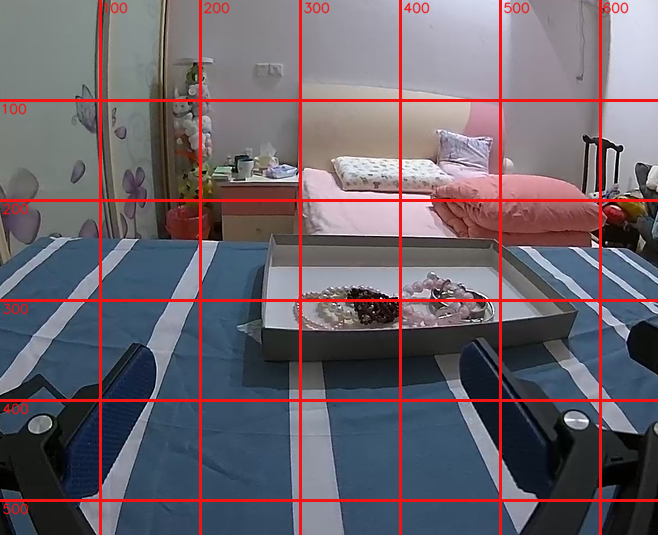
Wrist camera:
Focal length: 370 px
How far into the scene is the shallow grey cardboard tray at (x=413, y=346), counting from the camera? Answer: 0.31 m
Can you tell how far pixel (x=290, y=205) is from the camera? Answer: 2.05 m
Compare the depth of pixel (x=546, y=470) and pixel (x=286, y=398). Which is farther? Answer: Pixel (x=286, y=398)
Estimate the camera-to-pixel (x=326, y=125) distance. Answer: 2.16 m
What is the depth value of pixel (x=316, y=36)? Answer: 1.97 m
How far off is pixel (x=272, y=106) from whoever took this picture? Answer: 2.12 m
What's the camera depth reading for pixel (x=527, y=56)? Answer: 2.16 m
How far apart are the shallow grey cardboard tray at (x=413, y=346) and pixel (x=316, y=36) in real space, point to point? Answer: 2.24 m
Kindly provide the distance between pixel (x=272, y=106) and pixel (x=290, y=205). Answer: 0.67 m
